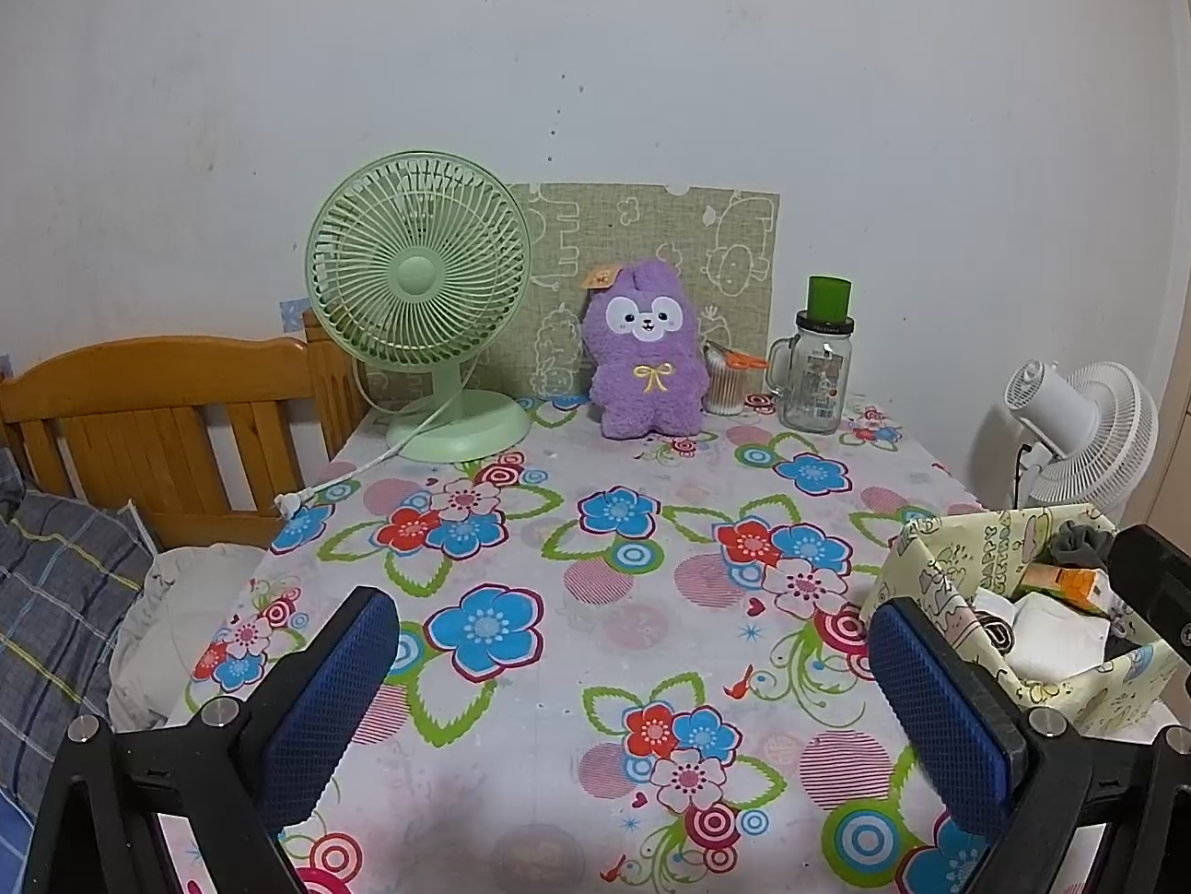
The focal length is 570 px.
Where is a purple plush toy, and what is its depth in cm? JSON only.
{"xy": [647, 362], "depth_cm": 63.8}
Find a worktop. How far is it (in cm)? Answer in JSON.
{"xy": [587, 671], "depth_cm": 34.2}
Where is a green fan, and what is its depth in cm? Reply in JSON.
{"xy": [421, 293], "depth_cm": 47.4}
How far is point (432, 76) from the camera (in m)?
0.578
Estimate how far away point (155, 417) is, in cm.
66.0
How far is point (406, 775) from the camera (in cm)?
25.7
